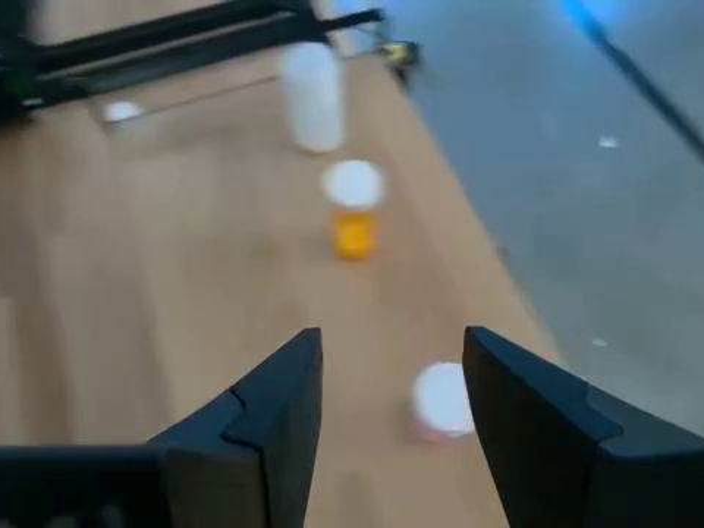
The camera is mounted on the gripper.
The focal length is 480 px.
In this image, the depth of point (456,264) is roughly 0.267 m.
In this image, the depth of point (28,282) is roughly 0.430 m.
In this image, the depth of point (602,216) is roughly 1.461 m.
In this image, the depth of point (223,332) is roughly 0.254 m.
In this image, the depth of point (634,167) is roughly 1.538 m.
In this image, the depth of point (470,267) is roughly 0.267 m.
